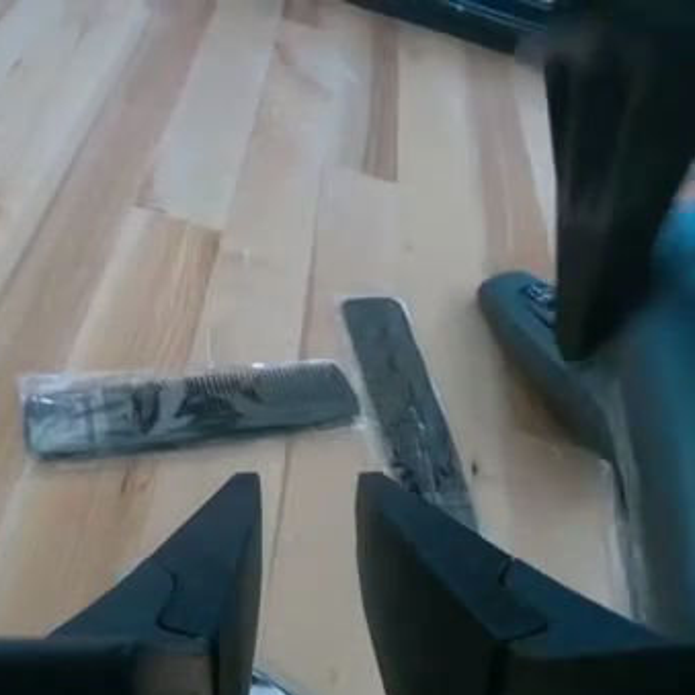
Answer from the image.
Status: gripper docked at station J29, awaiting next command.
What depth would a depth sensor at the camera report for the packed dark comb at [191, 404]? Roughly is fine. Answer: Approx. 0.25 m
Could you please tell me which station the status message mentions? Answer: The status message mentions station J29.
What is the real-world size of the packed dark comb at [191, 404] at its longest? Roughly is fine. Answer: Approx. 0.13 m
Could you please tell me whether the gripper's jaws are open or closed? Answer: The gripper's jaws are open, with a gap between them.
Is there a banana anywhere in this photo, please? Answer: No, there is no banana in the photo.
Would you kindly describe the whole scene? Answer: A robot's or hand-held gripper with dark jaws is seen over a light wood-plank surface. Two dark combs in clear plastic wrapping lie on the surface, and a blurry black shape and some bluish-grey items are at the right. Part of another dark object shows at the top edge.
